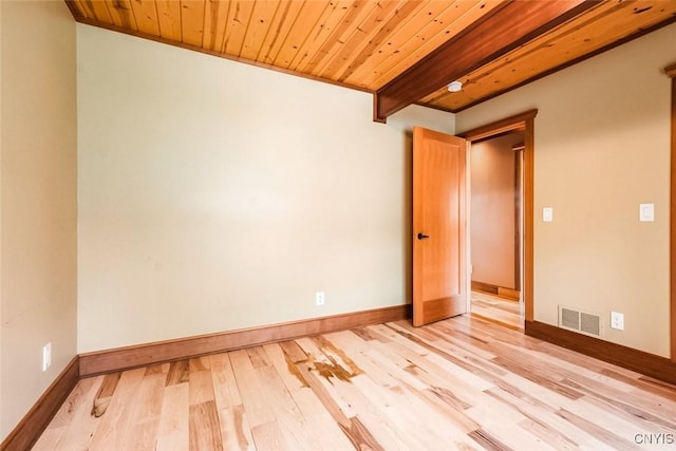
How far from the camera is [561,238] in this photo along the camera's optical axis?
8.11ft

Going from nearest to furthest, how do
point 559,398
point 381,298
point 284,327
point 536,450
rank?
point 536,450 → point 559,398 → point 284,327 → point 381,298

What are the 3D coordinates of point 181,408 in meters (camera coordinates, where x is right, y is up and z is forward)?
(-0.88, -1.02, 1.60)

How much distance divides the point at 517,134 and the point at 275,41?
3.53 metres

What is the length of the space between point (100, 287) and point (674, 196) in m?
3.85

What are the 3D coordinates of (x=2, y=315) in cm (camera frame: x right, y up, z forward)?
(-135, -36, 116)

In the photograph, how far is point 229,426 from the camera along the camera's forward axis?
57.5 inches

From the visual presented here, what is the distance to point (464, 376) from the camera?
193 cm

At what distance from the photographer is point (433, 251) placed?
9.91 ft

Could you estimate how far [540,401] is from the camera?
5.42 feet

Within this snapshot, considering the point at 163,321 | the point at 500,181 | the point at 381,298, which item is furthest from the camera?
the point at 500,181

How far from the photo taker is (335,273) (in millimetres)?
2768

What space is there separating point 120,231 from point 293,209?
1.26 metres

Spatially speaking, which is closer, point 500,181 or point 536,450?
point 536,450

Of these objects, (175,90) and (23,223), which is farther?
(175,90)

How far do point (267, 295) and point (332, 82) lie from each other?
2.05 metres

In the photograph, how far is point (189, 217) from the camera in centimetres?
218

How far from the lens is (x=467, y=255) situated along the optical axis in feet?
10.9

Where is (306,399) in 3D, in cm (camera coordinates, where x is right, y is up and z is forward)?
(-18, -102, 168)

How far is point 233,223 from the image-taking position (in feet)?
7.63

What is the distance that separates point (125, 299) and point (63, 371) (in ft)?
1.58

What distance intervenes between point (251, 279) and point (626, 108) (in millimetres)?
3130
